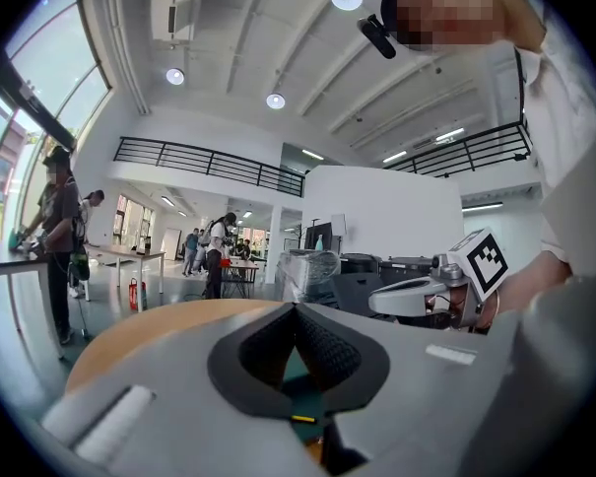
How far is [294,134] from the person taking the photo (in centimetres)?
467.1

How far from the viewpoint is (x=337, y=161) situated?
18.431ft

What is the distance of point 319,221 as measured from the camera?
12.114ft

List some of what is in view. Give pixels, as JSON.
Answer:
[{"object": "knife", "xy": [303, 417]}]

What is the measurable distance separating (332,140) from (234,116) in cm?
395.0

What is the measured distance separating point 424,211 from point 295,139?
477.6 cm

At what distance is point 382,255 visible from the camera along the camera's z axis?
2.127 metres

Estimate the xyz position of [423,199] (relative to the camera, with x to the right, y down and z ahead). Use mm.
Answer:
(1692, -512, 1630)

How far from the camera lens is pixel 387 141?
506.8 centimetres

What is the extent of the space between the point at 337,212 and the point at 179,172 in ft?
13.185

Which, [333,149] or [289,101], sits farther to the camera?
[333,149]

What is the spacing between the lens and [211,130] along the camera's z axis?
3.359 metres

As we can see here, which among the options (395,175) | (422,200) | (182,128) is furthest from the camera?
(182,128)

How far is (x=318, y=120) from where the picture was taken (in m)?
4.822

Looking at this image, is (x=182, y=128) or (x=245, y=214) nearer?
(x=182, y=128)

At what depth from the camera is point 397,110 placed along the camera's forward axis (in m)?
3.594

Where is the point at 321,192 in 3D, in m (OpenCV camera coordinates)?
(0.626, -1.208, 3.784)

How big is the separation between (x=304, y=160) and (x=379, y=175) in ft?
14.696
